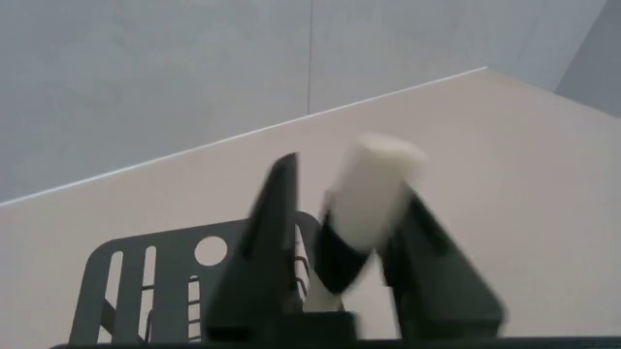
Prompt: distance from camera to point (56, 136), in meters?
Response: 0.464 meters

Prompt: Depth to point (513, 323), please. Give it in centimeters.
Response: 37.2 centimeters

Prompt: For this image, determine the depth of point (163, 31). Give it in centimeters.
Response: 46.0 centimeters

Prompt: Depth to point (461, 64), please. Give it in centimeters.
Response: 84.4 centimeters

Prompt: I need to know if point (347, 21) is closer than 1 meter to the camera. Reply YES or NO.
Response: YES

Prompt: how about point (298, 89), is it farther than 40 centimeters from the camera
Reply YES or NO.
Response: YES

